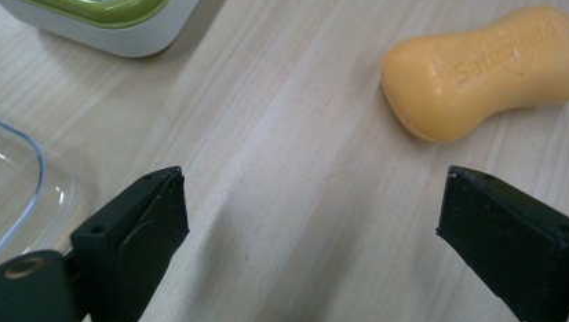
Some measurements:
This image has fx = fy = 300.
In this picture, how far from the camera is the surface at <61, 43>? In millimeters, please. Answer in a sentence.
The estimated depth of the surface at <61, 43> from the camera is 153 millimeters.

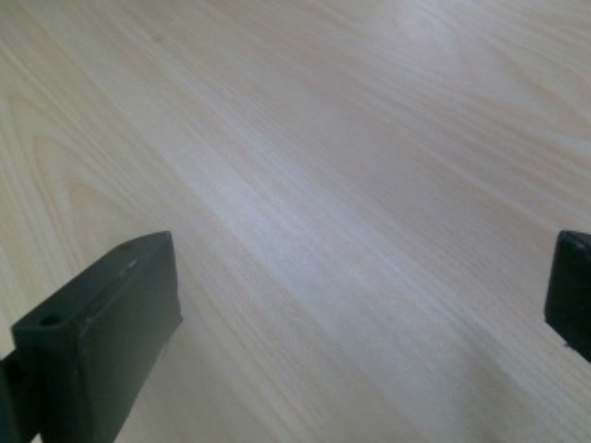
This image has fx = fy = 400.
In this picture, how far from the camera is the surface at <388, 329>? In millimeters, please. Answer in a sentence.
The estimated depth of the surface at <388, 329> from the camera is 131 millimeters.

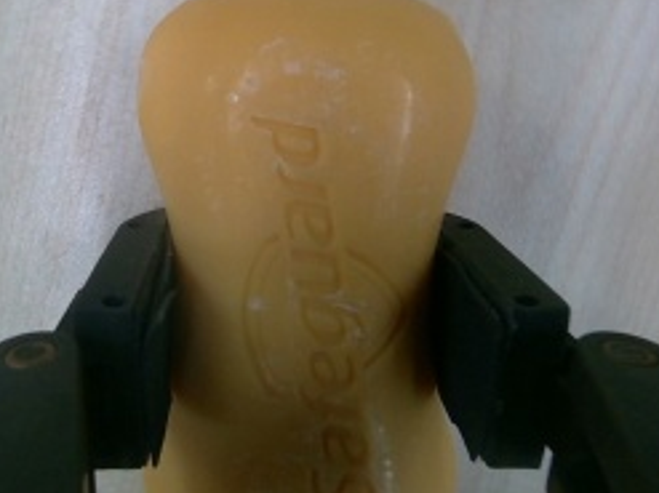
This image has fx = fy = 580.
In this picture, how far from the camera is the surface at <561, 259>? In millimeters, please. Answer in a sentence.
The estimated depth of the surface at <561, 259> from the camera is 121 millimeters.

